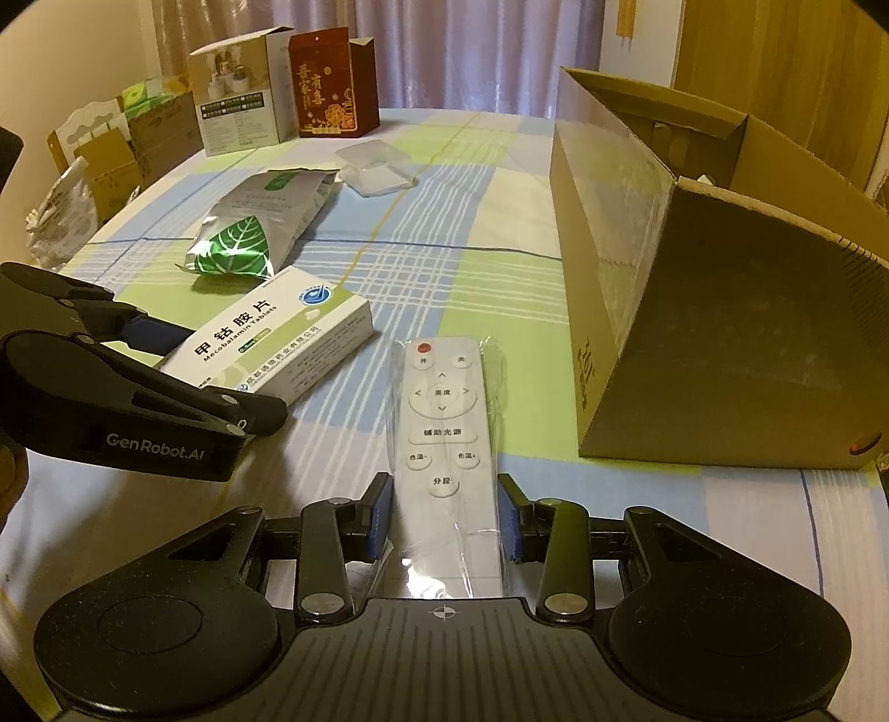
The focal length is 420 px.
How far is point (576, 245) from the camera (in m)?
0.230
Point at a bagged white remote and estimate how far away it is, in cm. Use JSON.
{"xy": [443, 532], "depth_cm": 13.0}
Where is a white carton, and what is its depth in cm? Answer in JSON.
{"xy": [298, 324], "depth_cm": 20.9}
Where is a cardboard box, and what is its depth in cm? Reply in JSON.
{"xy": [242, 84], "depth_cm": 42.2}
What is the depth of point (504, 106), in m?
1.247
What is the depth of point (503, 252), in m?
0.297
